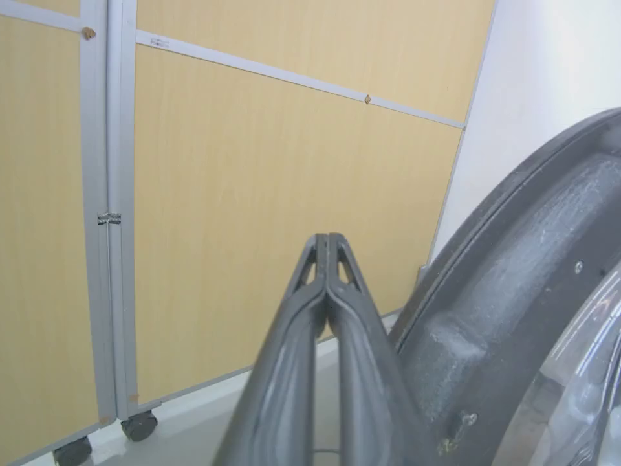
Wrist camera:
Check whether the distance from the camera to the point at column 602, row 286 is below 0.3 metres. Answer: Yes
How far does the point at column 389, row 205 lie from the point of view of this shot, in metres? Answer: Approximately 0.987 metres.
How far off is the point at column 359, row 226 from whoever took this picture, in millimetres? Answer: The camera is 937 millimetres from the point at column 359, row 226.
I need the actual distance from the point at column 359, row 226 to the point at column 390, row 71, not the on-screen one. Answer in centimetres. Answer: They're about 43.4 centimetres apart.
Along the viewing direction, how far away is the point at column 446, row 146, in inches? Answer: Somewhere near 42.1 inches.
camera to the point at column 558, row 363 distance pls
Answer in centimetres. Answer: About 19.3 centimetres from the camera.
